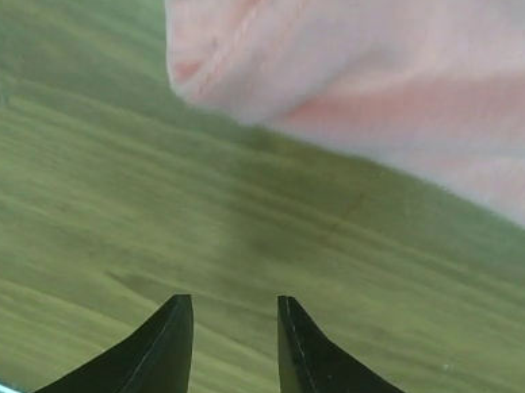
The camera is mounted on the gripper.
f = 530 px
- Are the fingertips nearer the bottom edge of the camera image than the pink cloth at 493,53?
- yes
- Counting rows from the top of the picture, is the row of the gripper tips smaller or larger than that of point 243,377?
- smaller
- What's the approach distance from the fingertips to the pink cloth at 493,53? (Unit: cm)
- 2.2 cm
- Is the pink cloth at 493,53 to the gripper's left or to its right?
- right
